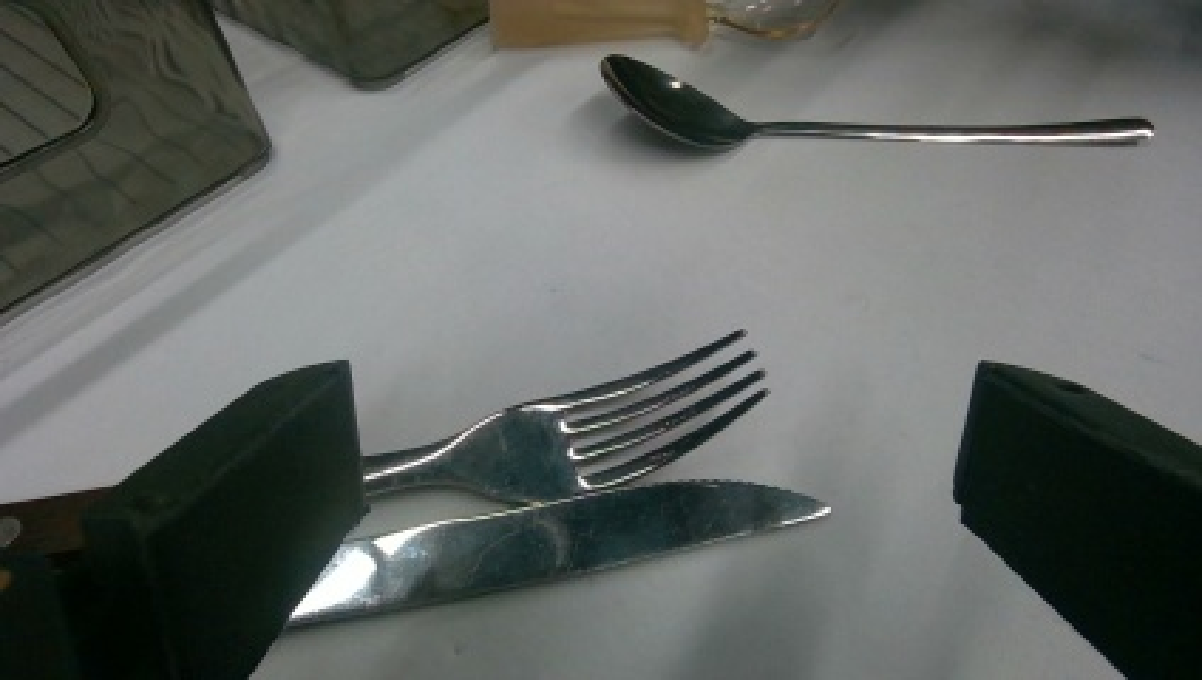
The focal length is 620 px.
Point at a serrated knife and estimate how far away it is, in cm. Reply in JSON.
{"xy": [449, 559], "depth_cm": 11.7}
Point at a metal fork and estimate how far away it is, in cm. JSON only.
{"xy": [514, 460], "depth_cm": 13.1}
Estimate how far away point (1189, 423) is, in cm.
14.7
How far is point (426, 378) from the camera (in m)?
0.143
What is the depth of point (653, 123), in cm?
18.0
